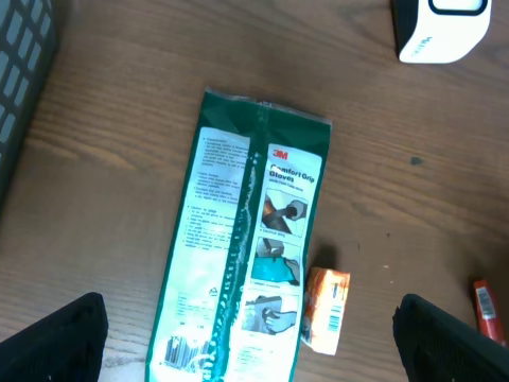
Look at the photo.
### How wide should I open the fingers to get around the small orange box, in cm? Answer in JSON.
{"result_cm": 3}

### What depth does the camera see the small orange box at, in cm? Answer in JSON.
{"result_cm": 32}

### How far is it from the green glove package located at column 226, row 332 over to the small orange box located at column 327, row 281, in cm? Answer in JSON.
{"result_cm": 10}

### How long is the small orange box, measured along its longest visible side, in cm? Answer in JSON.
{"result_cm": 7}

### How far into the scene is the green glove package, counting from the camera, in cm? Answer in JSON.
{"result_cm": 31}

